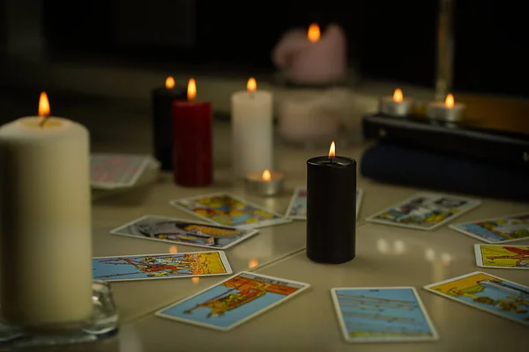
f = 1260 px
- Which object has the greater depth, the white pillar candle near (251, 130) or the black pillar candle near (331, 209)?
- Of the white pillar candle near (251, 130) and the black pillar candle near (331, 209), the camera is farther from the white pillar candle.
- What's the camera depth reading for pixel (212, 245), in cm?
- The distance between the lens and pixel (212, 245) is 114.1 cm.
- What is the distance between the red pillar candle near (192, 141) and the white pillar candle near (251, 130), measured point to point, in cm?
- In the real scene, the red pillar candle near (192, 141) and the white pillar candle near (251, 130) are separated by 7.1 cm, point to point.
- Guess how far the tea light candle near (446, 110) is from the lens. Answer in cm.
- The estimated depth of the tea light candle near (446, 110) from the camera is 135.9 cm.
